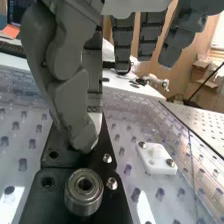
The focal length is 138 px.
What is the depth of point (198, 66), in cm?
288.5
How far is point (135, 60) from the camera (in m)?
1.132
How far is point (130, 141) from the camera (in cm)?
18.9
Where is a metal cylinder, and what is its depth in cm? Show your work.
Pixel: (84, 192)
Endpoints: (65, 189), (102, 195)
Span in the image = √((102 − 65)² + (195 − 189)²) = 37 px
Physical span ≈ 2.2 cm
Depth = focal length × physical span / span in the image = 138 × 2.2 / 37 = 8.2 cm
